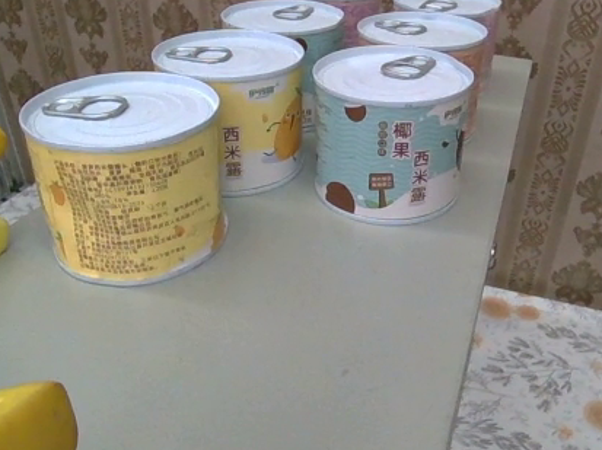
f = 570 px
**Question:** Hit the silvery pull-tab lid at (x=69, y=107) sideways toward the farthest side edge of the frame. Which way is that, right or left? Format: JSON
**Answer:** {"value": "right"}

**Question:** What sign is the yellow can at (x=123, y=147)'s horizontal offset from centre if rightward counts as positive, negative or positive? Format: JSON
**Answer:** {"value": "negative"}

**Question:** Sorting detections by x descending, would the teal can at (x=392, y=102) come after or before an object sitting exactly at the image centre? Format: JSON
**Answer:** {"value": "before"}

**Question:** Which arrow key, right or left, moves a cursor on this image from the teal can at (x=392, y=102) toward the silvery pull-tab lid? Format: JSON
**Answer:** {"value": "left"}

